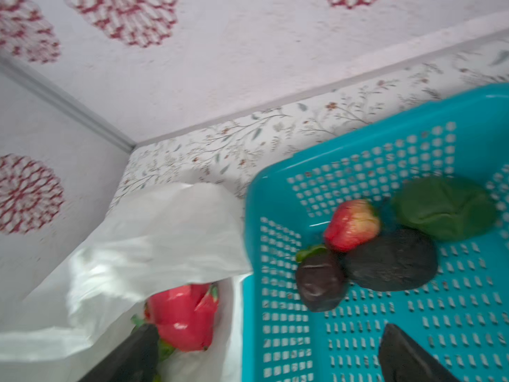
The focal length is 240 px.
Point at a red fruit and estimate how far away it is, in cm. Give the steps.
Position in the image: (350, 224)
Edge pixels: (323, 238), (374, 212)
Apparent span = sqrt((374 - 323)^2 + (238 - 212)^2) = 57 px
Physical span ≈ 6.6 cm
Depth = focal length * physical span / apparent span = 240 * 6.6 / 57 = 27.8 cm
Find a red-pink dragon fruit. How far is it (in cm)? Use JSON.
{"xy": [184, 318], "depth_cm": 29.0}
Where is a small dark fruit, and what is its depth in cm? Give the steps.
Position in the image: (319, 283)
Edge pixels: (298, 290), (345, 272)
Apparent span = sqrt((345 - 298)^2 + (290 - 272)^2) = 50 px
Physical span ≈ 5.3 cm
Depth = focal length * physical span / apparent span = 240 * 5.3 / 50 = 25.4 cm
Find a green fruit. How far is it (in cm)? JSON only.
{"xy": [443, 208], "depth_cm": 21.5}
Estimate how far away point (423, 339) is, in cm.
23.1
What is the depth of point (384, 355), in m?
0.092
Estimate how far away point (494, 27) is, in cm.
33.7
